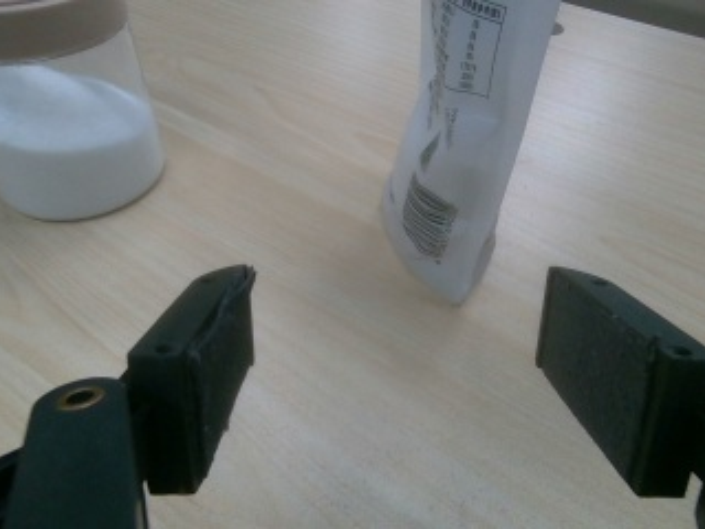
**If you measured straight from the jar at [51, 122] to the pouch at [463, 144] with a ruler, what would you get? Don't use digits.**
One hundred sixty millimetres.

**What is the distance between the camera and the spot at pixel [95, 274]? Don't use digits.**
Two hundred one millimetres.

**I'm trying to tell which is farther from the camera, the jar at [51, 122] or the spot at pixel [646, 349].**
The jar at [51, 122].

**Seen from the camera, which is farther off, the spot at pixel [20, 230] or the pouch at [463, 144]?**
The spot at pixel [20, 230].

